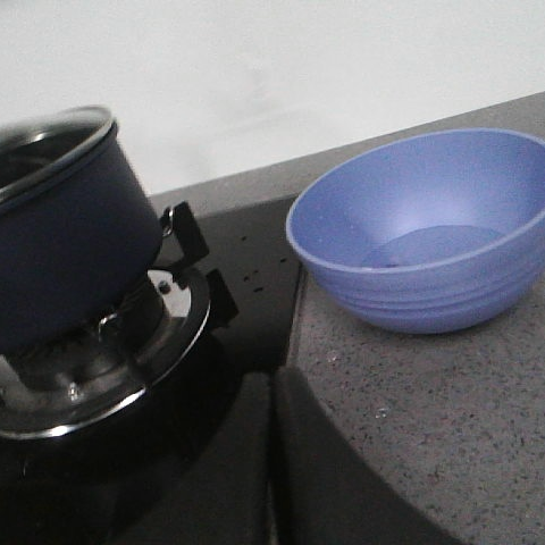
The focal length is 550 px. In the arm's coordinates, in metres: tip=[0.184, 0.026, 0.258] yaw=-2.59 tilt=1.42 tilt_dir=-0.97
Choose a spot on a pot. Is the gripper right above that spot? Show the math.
Pot: pixel (23, 261)
Going straight down, the gripper lands: below the picture
Gap right in the picture: about -0.135 m
Gap up in the picture: about 0.162 m
Picture right, in the arm's axes = (cos(yaw), sin(yaw)) = (cos(-2.59), sin(-2.59)) = (-0.852, -0.524)
Picture up, in the arm's axes = (-sin(yaw), cos(yaw)) = (0.524, -0.852)
Move = gap right * picture right + gap up * picture up = -0.135 * (-0.852, -0.524) + 0.162 * (0.524, -0.852) = (0.200, -0.067) m
Goal = tip + move = (0.184, 0.026) + (0.200, -0.067) = (0.384, -0.041) m
Length of the move = sqrt(0.200^2 + (-0.067)^2) = 0.211 m
Lined up (within 0.02 m)? 0.211 >= 0.02, so no
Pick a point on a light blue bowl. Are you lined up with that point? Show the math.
Light blue bowl: pixel (436, 227)
Going straight down, the gripper lands: below the picture
Gap right in the picture: about 0.079 m
Gap up in the picture: about 0.250 m
Picture right, in the arm's axes = (cos(yaw), sin(yaw)) = (cos(-2.59), sin(-2.59)) = (-0.852, -0.524)
Picture up, in the arm's axes = (-sin(yaw), cos(yaw)) = (0.524, -0.852)
Move = gap right * picture right + gap up * picture up = 0.079 * (-0.852, -0.524) + 0.250 * (0.524, -0.852) = (0.064, -0.254) m
Goal = tip + move = (0.184, 0.026) + (0.064, -0.254) = (0.248, -0.228) m
Length of the move = sqrt(0.064^2 + (-0.254)^2) = 0.262 m
Lined up (within 0.02 m)? 0.262 >= 0.02, so no
